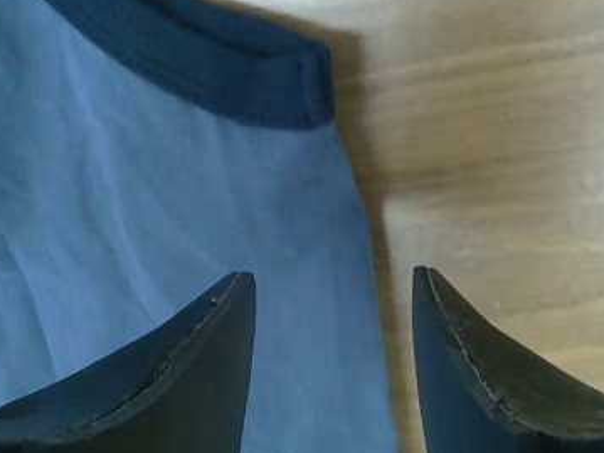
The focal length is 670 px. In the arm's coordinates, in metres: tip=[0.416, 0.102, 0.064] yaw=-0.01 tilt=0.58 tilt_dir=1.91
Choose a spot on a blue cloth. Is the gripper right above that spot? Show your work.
Blue cloth: pixel (58, 142)
Spot straight below the gripper: (362, 230)
Offset right in the picture ≈ -0.088 m
Offset up in the picture ≈ 0.021 m
Picture right, in the arm's axes = (cos(yaw), sin(yaw)) = (cos(-0.01), sin(-0.01)) = (1.000, -0.010)
Picture up, in the arm's axes = (-sin(yaw), cos(yaw)) = (0.010, 1.000)
Move = offset right · picture right + offset up · picture up = -0.088 · (1.000, -0.010) + 0.021 · (0.010, 1.000) = (-0.088, 0.022) m
New position = tip + move = (0.416, 0.102) + (-0.088, 0.022) = (0.328, 0.124) m
Length of the move = √((-0.088)² + 0.022²) = 0.091 m
Lined up (within 0.02 m)? 0.091 ≥ 0.02, so no
